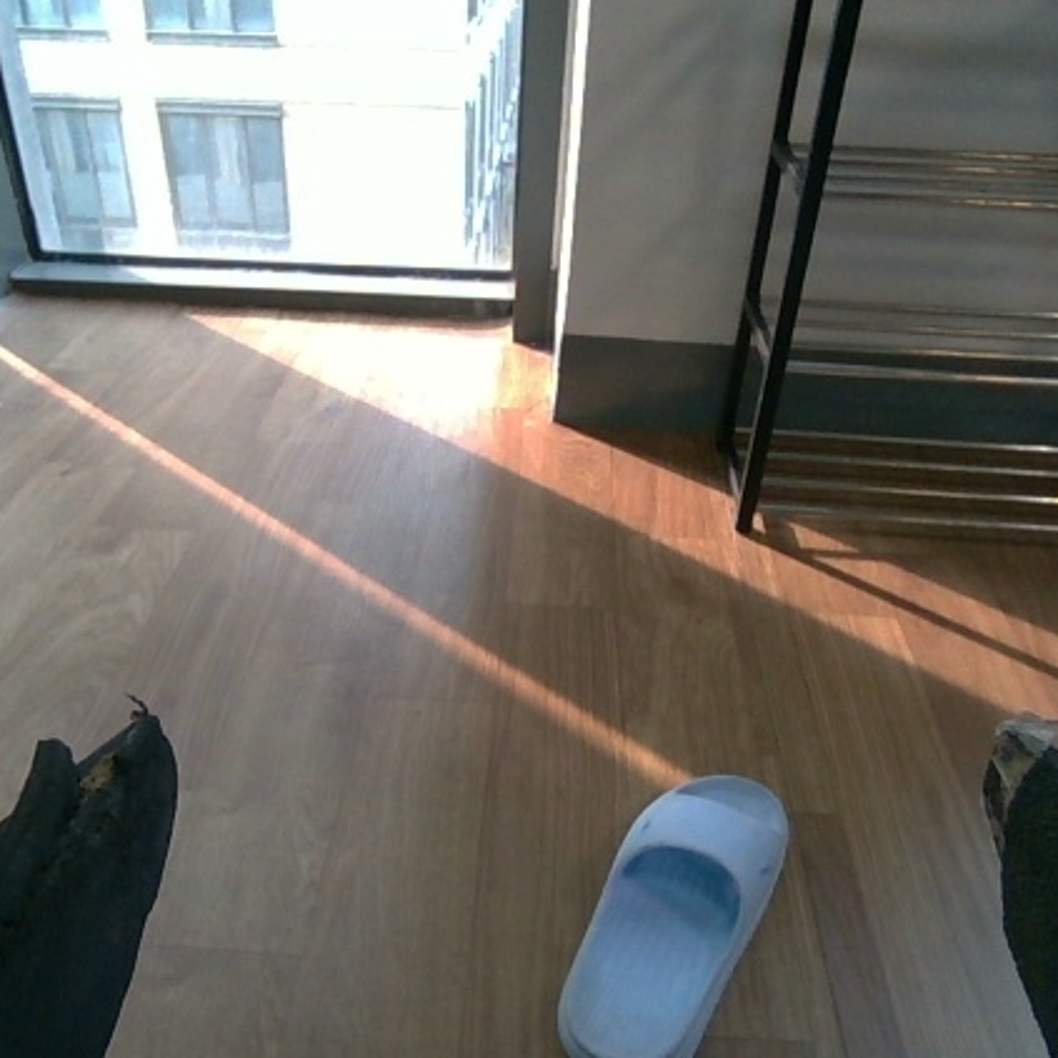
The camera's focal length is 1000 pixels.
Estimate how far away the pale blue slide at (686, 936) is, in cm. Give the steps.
Actual size ≈ 8.8 cm
Edge pixels: (603, 895), (735, 960)
Size in pixels = √((735 − 603)² + (960 − 895)²) = 147 px
Depth = focal length × actual size / size in pixels = 1000 × 8.8 / 147 = 59.9 cm
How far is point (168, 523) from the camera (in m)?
1.041
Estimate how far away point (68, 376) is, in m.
1.358
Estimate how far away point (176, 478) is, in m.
1.119
